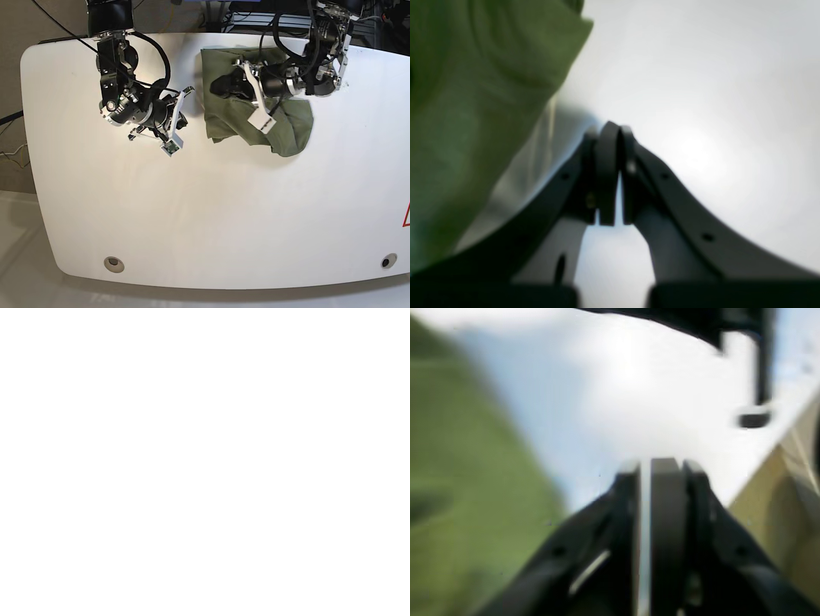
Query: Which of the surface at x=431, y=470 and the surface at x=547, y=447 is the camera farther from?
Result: surface at x=547, y=447
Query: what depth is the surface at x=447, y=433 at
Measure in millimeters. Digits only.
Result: 213
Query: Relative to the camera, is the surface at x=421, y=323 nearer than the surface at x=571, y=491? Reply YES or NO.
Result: YES
